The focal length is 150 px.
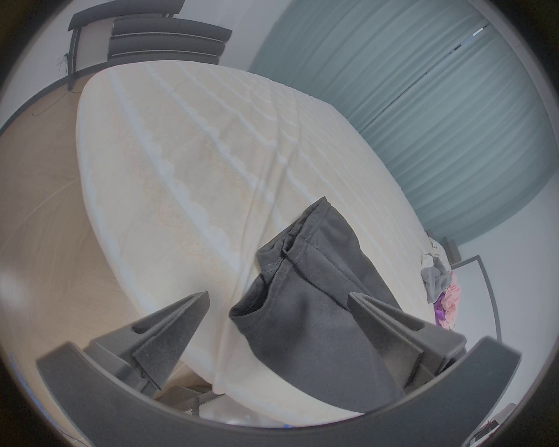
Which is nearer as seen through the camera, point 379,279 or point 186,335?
point 186,335

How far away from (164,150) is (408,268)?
614 millimetres

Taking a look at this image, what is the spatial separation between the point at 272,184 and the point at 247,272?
11.0 centimetres

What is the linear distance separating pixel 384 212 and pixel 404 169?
50.53 inches

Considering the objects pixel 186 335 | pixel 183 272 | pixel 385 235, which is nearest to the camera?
pixel 186 335

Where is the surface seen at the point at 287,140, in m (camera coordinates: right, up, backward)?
(0.015, 0.155, -0.260)

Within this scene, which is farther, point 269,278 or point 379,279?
point 379,279

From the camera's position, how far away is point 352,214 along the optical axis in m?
0.276

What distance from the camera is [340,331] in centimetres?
13.9

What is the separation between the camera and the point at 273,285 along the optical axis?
0.404 ft

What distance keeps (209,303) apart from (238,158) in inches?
6.32

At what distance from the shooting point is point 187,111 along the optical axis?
162mm

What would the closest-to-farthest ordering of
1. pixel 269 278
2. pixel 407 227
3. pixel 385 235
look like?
pixel 269 278, pixel 385 235, pixel 407 227

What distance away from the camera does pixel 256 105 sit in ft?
0.912

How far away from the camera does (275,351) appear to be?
10.2 cm

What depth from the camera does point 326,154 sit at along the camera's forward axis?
1.127 feet

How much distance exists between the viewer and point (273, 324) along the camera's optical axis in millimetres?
113

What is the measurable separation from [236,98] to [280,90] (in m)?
0.328

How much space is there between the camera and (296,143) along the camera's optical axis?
0.892 ft

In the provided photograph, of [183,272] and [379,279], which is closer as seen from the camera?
[183,272]

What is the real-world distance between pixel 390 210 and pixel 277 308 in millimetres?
555

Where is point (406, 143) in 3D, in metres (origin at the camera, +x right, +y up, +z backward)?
(1.197, 0.753, -1.051)

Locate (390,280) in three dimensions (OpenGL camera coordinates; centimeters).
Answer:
(23.5, -12.1, -26.3)
